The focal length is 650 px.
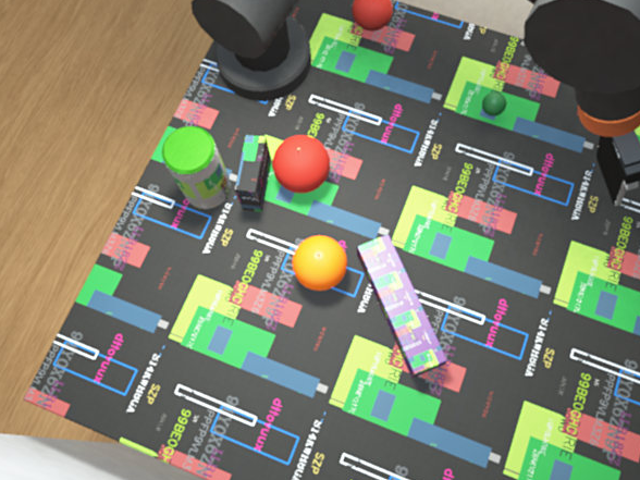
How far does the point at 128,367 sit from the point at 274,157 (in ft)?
1.087

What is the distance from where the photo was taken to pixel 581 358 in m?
0.815

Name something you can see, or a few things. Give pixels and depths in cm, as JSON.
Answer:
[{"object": "box", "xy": [401, 306], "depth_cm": 80.8}, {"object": "ball", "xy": [494, 103], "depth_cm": 90.3}, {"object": "can", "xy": [196, 167], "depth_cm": 79.0}]

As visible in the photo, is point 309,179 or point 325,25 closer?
point 309,179

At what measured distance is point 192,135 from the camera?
804mm

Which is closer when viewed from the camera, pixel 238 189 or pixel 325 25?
pixel 238 189

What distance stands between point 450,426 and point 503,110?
1.439ft

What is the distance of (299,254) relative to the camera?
2.679 ft

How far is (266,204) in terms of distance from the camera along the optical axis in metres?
0.902

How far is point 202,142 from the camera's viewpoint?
0.800 meters

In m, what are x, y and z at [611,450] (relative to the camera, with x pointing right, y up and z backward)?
(0.351, -0.253, -0.779)

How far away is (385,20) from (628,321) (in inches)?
21.14

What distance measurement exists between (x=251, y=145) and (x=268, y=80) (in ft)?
0.418

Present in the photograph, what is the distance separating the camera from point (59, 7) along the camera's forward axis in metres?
1.883

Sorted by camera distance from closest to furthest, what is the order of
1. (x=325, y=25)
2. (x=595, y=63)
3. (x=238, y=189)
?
(x=595, y=63)
(x=238, y=189)
(x=325, y=25)

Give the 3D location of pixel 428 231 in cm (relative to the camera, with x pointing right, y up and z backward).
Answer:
(14.7, 1.2, -87.9)

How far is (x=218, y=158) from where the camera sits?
2.692ft

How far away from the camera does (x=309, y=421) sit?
80.5 cm
